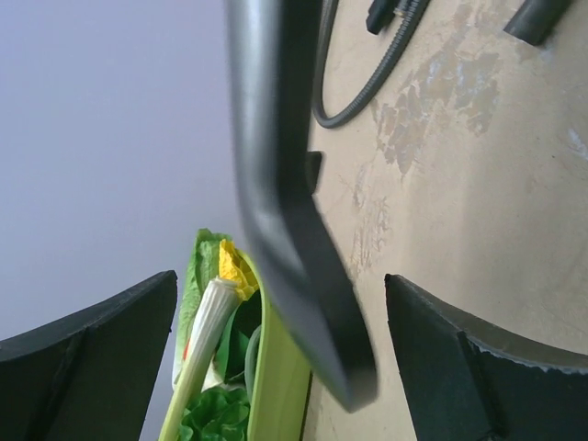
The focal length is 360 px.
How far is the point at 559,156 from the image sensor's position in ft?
0.648

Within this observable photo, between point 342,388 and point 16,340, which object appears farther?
point 342,388

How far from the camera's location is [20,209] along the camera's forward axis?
565 mm

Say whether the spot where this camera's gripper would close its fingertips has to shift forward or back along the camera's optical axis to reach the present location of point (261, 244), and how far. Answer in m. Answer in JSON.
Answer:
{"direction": "back", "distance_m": 0.028}

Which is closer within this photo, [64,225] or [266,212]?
[266,212]

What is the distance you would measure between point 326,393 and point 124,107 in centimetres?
56.9

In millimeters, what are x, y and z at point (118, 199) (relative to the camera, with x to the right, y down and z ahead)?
(-319, -41, 625)

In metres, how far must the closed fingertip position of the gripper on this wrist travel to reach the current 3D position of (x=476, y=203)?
0.168

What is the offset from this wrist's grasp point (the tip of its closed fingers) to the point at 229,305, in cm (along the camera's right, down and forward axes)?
(-8.6, 8.5, 32.9)

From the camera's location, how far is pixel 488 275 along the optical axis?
0.231 m

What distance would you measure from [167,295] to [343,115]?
0.350 metres

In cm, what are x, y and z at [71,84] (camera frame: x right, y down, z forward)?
(-38.4, -23.4, 59.4)

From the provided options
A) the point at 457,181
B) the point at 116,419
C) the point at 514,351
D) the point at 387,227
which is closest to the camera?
the point at 514,351

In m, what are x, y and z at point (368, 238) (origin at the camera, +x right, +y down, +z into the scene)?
(0.071, 0.015, 0.369)

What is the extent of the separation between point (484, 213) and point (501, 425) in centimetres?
19.8

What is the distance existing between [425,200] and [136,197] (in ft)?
1.717

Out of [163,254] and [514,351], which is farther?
[163,254]

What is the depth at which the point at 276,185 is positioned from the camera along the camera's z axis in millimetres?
109

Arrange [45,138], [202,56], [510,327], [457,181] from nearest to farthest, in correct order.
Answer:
[510,327], [457,181], [45,138], [202,56]

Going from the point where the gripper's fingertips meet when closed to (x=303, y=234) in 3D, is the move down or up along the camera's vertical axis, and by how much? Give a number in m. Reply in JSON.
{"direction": "up", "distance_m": 0.021}

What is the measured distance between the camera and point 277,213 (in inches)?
4.42

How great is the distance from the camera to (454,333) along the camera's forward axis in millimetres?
87

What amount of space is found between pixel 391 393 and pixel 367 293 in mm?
94

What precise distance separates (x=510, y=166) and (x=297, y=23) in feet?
0.633

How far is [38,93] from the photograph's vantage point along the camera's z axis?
57.4cm

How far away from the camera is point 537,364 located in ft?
0.210

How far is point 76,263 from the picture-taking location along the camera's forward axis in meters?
0.598
